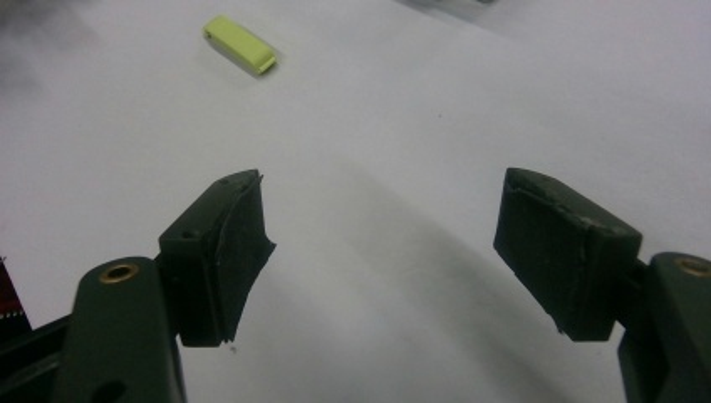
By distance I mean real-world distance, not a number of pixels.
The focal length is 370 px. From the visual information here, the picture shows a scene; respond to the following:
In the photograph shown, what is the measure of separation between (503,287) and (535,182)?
0.050 m

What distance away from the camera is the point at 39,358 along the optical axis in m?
0.061

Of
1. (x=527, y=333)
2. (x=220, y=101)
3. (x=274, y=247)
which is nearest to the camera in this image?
(x=527, y=333)

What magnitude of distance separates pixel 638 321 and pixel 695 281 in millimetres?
11

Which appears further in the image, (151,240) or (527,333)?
(151,240)

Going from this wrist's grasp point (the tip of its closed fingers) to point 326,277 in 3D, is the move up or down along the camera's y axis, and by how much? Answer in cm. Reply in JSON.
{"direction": "down", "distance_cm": 2.3}

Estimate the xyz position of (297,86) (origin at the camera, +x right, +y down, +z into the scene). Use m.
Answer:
(-0.029, -0.059, 0.187)

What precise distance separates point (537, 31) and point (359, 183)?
0.110 meters

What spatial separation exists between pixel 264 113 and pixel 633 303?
165mm

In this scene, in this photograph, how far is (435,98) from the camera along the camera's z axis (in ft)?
0.541

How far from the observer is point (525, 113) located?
151 millimetres

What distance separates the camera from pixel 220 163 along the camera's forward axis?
17.7 centimetres

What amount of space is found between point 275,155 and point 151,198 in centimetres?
6.6

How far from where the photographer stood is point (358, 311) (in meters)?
0.130

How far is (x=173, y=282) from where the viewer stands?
7.0 centimetres

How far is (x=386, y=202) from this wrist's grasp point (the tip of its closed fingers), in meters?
0.036

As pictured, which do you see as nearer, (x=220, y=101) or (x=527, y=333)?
(x=527, y=333)

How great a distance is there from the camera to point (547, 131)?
145 millimetres

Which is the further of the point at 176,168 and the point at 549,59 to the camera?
the point at 176,168

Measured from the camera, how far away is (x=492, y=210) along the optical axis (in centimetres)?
13.6

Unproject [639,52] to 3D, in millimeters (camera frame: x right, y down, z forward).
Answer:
(118, -62, 150)

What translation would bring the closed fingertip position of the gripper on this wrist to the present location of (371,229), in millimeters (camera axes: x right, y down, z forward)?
(-2, 5, 32)

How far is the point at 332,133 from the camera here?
169mm

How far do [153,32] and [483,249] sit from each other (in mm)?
248

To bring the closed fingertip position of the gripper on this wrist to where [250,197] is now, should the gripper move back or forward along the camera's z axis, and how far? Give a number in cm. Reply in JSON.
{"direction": "back", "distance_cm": 2.1}

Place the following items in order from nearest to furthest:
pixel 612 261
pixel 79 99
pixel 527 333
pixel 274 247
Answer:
pixel 612 261
pixel 527 333
pixel 274 247
pixel 79 99

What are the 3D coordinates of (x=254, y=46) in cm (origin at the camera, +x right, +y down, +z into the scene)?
(-5.4, -8.3, 19.4)
